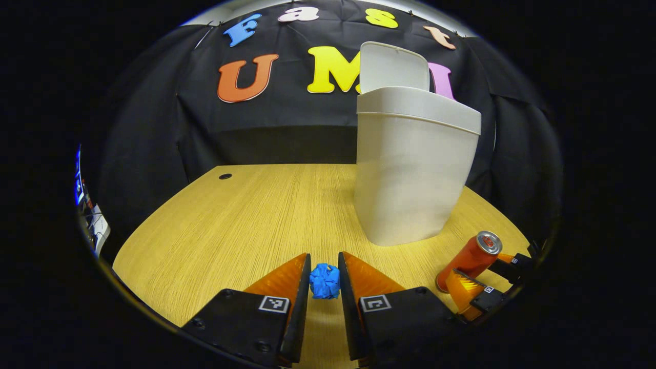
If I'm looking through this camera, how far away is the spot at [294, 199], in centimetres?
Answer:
Approximately 41.5 centimetres
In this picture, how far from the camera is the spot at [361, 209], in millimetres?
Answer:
Approximately 328 millimetres
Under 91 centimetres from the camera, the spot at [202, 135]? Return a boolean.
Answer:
True
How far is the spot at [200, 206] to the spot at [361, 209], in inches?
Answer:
Approximately 16.1 inches
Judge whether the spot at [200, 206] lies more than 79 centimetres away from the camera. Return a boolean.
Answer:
False
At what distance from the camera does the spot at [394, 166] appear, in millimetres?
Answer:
Approximately 194 millimetres
